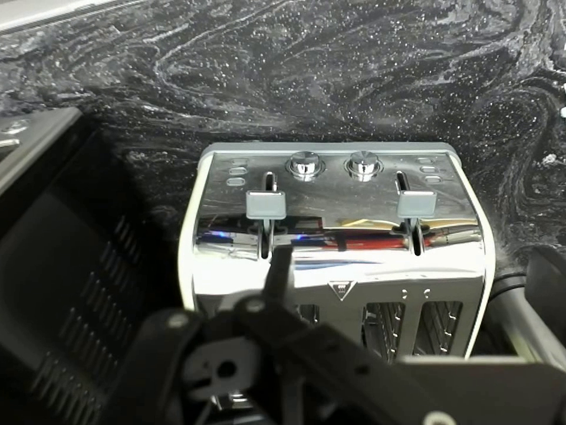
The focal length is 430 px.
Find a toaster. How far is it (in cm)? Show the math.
Location: (339, 268)
Endpoints: (178, 251), (494, 251)
Size in pixels = 494 - 178 = 316 px
True size ≈ 25.0 cm
Distance = focal length × true size / size in pixels = 430 × 25.0 / 316 = 34.0 cm
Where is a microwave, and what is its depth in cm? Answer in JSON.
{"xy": [59, 247], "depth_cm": 34.6}
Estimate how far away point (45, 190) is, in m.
0.341
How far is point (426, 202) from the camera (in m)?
0.343
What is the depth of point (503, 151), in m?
0.481
